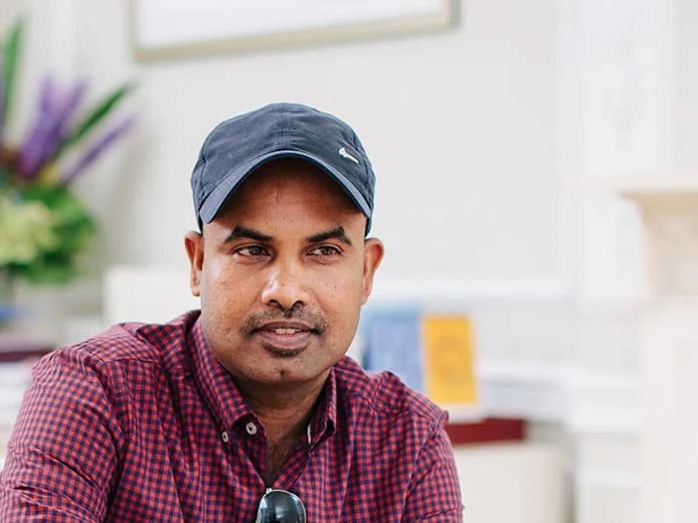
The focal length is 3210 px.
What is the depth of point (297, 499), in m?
2.71
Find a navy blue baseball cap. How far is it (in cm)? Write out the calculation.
Location: (274, 144)
Endpoints: (195, 160), (366, 150)
Apparent size = sqrt((366 - 195)^2 + (160 - 150)^2) = 171 px
Real size ≈ 14.2 cm
Distance = focal length * real size / apparent size = 3210 * 14.2 / 171 = 266.6 cm
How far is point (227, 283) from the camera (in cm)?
268.7
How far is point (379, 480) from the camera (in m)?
2.76
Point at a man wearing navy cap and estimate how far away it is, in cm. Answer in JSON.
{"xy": [235, 516], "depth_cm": 273.3}
